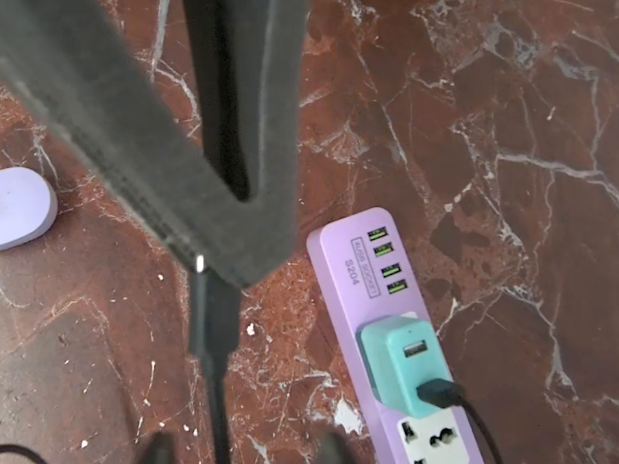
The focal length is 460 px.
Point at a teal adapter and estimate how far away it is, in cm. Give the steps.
Location: (402, 346)
Opposite edges: (370, 380), (442, 354)
Size in pixels = √((442 − 370)² + (380 − 354)²) = 77 px
Real size ≈ 4.0 cm
Depth = focal length × real size ÷ size in pixels = 460 × 4.0 ÷ 77 = 23.9 cm
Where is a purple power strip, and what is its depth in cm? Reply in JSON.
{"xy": [360, 300], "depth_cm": 27.2}
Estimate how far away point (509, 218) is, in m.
0.328
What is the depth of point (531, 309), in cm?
31.6
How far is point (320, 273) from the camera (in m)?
0.294
